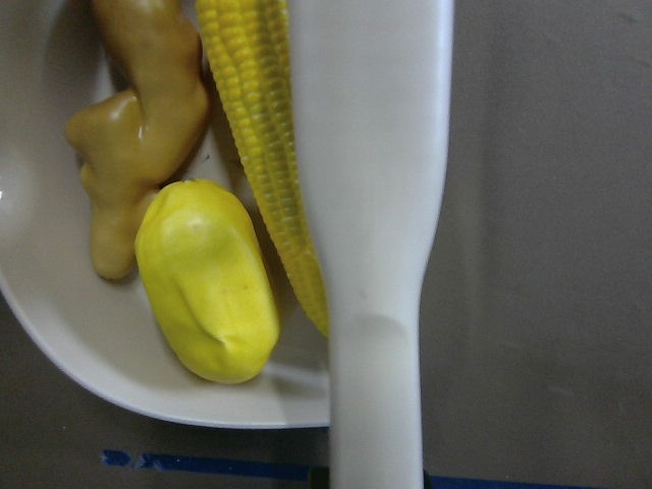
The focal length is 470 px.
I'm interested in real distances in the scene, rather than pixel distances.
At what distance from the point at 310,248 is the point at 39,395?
20.5cm

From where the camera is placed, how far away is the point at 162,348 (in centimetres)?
23.4

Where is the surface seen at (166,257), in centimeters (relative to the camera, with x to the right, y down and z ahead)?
(-6.6, 0.6, 19.4)

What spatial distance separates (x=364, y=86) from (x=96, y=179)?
0.150 metres

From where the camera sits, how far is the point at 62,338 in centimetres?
21.3

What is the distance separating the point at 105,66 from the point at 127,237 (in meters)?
0.085

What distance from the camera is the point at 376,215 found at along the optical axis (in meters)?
0.122

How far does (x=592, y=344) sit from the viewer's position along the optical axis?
0.228 meters

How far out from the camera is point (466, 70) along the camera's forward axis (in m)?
0.212

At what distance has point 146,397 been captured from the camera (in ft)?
0.695

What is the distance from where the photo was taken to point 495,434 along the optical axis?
0.794 feet

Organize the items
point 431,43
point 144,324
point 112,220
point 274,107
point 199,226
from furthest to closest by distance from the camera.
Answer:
point 144,324 → point 112,220 → point 199,226 → point 274,107 → point 431,43

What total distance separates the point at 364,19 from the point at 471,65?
0.374ft

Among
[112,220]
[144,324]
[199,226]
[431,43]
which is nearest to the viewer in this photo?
[431,43]

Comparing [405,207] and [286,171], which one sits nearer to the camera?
[405,207]

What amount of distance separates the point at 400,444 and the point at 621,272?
0.156 m

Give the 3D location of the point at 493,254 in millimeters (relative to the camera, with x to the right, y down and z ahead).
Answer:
(80, 5, 226)

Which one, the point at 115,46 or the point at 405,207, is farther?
the point at 115,46

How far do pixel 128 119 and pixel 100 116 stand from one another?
1.2cm

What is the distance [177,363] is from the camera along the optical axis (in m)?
0.230

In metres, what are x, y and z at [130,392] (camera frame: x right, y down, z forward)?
(-0.088, 0.067, 0.212)

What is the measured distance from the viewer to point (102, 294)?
237 millimetres

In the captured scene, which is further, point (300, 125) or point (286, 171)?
point (286, 171)
